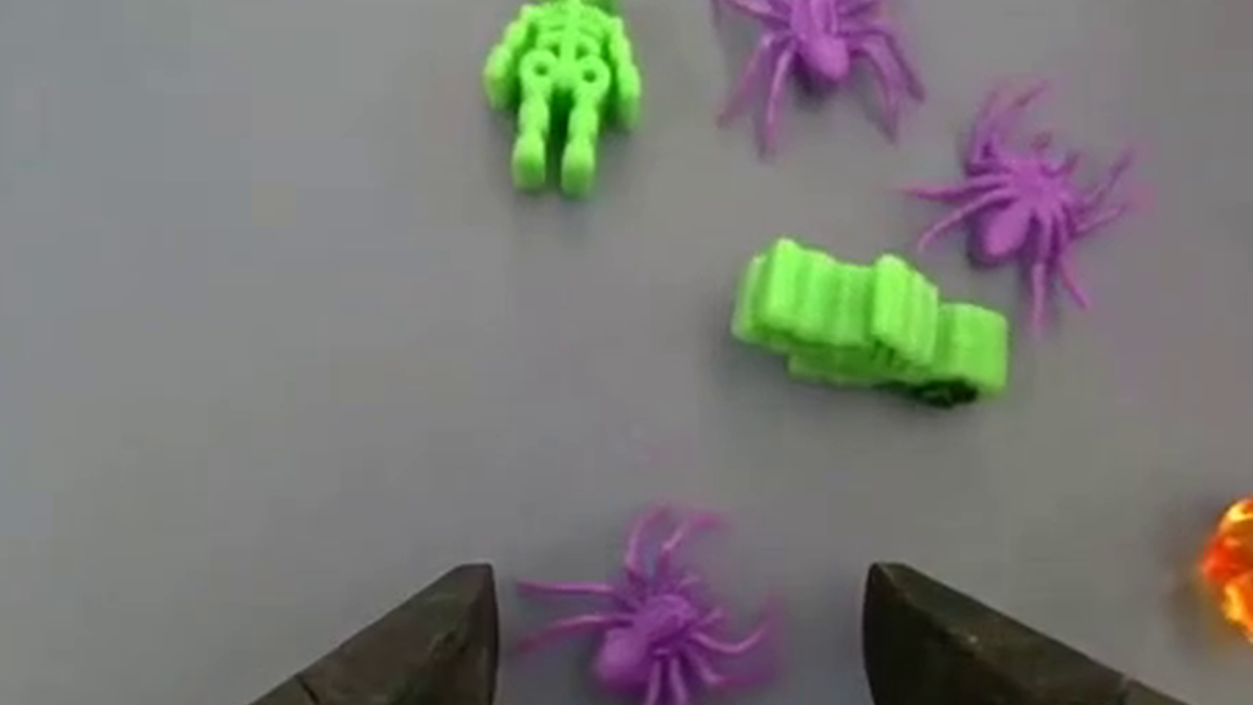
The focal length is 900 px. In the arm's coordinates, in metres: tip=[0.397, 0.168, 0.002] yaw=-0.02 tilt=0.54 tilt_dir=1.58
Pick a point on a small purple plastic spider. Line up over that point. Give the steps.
Small purple plastic spider: pixel (656, 628)
Where the gripper would land: (686, 607)
Offset right in the image ≈ -0.004 m
Offset up in the image ≈ -0.002 m
Image right, in the arm's axes = (cos(yaw), sin(yaw)) = (cos(-0.02), sin(-0.02)) = (1.000, -0.020)
Image up, in the arm's axes = (-sin(yaw), cos(yaw)) = (0.020, 1.000)
Move = offset right × image right + offset up × image up = -0.004 × (1.000, -0.020) + (-0.002) × (0.020, 1.000) = (-0.004, -0.002) m
Target = tip + move = (0.397, 0.168) + (-0.004, -0.002) = (0.393, 0.166) m
Length of the move = √((-0.004)² + (-0.002)²) = 0.004 m
Lined up to begin with (within 0.02 m)? 0.004 < 0.02, so yes
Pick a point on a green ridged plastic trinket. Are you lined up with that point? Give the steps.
Green ridged plastic trinket: pixel (869, 322)
Where the gripper would land: (686, 607)
Offset right in the image ≈ 0.019 m
Offset up in the image ≈ 0.032 m
Image right, in the arm's axes = (cos(yaw), sin(yaw)) = (cos(-0.02), sin(-0.02)) = (1.000, -0.020)
Image up, in the arm's axes = (-sin(yaw), cos(yaw)) = (0.020, 1.000)
Move = offset right × image right + offset up × image up = 0.019 × (1.000, -0.020) + 0.032 × (0.020, 1.000) = (0.020, 0.032) m
Target = tip + move = (0.397, 0.168) + (0.020, 0.032) = (0.417, 0.200) m
Length of the move = √(0.020² + 0.032²) = 0.038 m
Lined up (within 0.02 m)? 0.038 ≥ 0.02, so no
